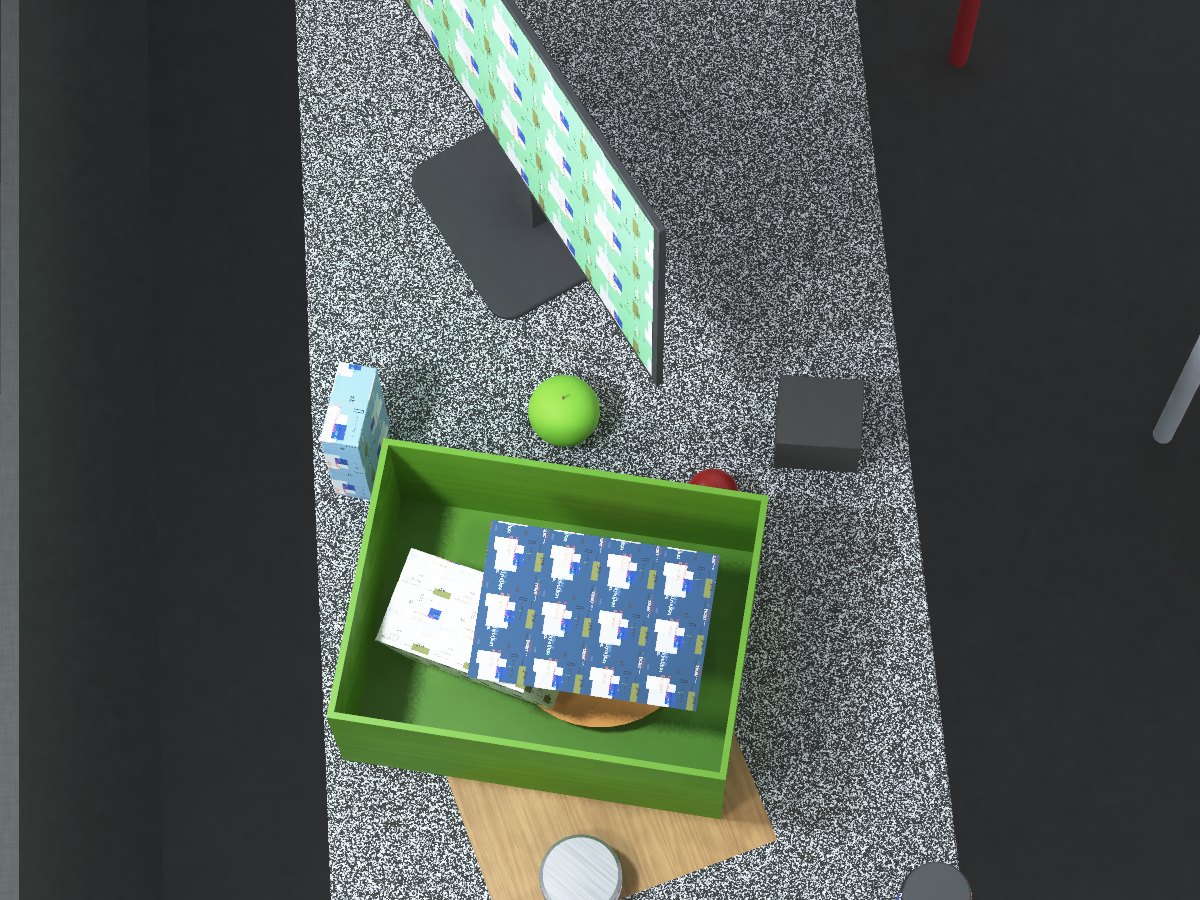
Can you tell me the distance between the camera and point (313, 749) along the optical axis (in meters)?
3.79

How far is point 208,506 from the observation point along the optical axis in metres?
3.91

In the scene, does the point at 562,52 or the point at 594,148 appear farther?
the point at 562,52

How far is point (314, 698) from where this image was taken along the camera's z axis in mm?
3811

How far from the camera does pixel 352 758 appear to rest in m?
2.92

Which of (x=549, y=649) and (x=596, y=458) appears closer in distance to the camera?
(x=549, y=649)

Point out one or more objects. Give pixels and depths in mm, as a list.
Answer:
- monitor (538, 182): 2931 mm

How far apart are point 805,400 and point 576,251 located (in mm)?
294

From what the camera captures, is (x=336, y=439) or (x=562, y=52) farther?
(x=562, y=52)

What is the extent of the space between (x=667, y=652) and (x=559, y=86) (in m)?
0.59

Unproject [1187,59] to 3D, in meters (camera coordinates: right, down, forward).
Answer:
(0.870, -0.578, 4.138)

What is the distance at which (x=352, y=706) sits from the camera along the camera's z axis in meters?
2.90

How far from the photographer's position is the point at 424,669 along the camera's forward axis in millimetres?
2962

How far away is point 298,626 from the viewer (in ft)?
12.62

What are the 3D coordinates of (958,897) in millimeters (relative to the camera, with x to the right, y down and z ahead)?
(356, 444, 2777)

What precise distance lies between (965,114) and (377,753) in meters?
1.66

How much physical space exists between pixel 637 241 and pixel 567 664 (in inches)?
17.67

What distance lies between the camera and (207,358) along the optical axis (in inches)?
157.06
